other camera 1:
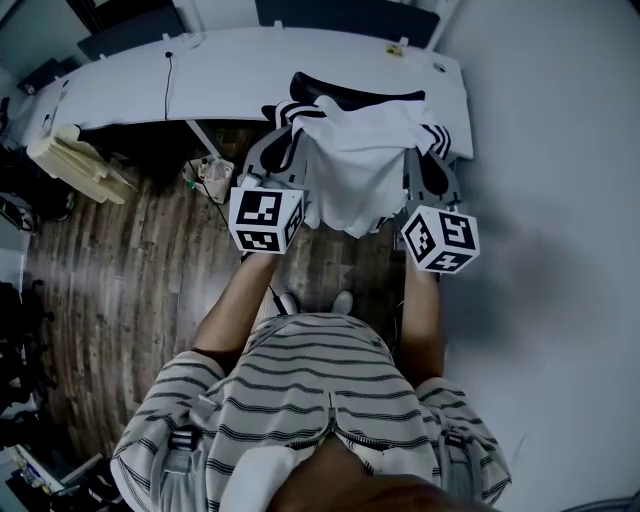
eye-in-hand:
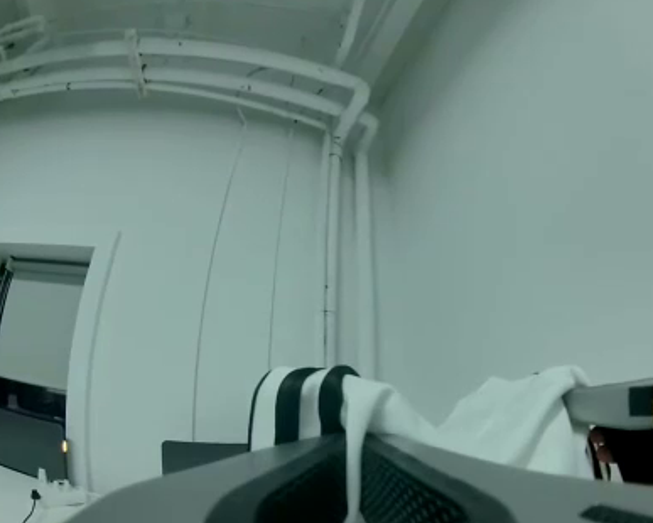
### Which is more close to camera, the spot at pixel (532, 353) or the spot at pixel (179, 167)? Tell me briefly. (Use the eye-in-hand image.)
The spot at pixel (532, 353) is nearer.

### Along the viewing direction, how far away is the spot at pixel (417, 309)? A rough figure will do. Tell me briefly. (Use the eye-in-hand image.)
4 ft.

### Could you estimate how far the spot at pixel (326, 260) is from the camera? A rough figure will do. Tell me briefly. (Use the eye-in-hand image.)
Close to 4 ft.

